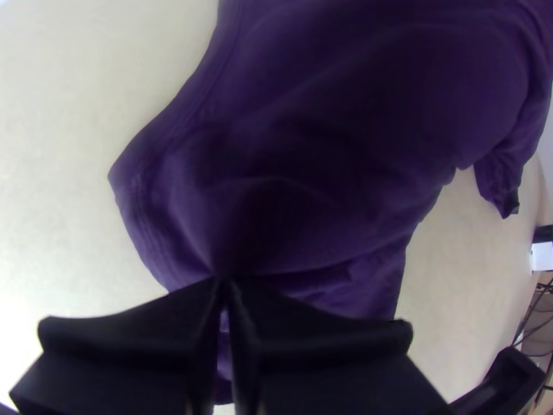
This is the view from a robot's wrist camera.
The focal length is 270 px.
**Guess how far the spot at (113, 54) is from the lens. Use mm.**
around 142 mm

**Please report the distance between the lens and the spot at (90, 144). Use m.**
around 0.131 m

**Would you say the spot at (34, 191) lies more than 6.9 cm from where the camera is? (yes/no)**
yes

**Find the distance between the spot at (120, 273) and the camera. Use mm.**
around 128 mm

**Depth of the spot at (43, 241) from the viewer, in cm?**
around 11.3 cm

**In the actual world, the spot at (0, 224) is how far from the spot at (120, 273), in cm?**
around 9.9 cm

